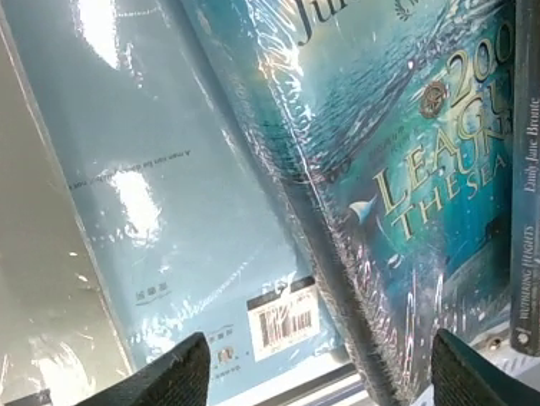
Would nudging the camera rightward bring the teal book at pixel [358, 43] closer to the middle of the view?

yes

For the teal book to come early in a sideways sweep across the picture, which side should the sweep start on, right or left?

right

